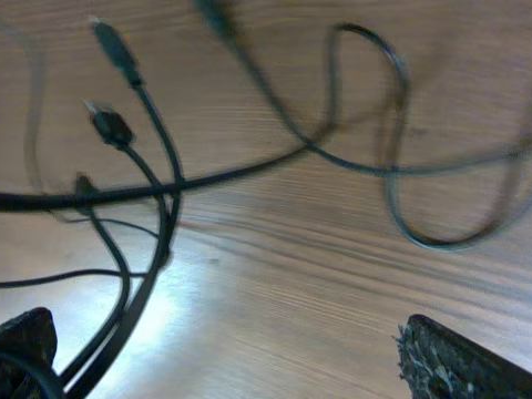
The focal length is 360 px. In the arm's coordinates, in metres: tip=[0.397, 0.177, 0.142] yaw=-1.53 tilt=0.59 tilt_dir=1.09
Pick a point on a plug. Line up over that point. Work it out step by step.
Plug: at (106, 120)
Where the gripper would land: (356, 224)
Offset right in the picture ≈ -0.219 m
Offset up in the picture ≈ 0.071 m
Picture right, in the arm's axes = (cos(yaw), sin(yaw)) = (cos(-1.53), sin(-1.53)) = (0.041, -0.999)
Picture up, in the arm's axes = (-sin(yaw), cos(yaw)) = (0.999, 0.041)
Move = offset right × picture right + offset up × picture up = -0.219 × (0.041, -0.999) + 0.071 × (0.999, 0.041) = (0.062, 0.222) m
New position = tip + move = (0.397, 0.177) + (0.062, 0.222) = (0.459, 0.399) m
Distance to move = √(0.062² + 0.222²) = 0.230 m
Lined up before the move (within 0.02 m)? 0.230 ≥ 0.02, so no
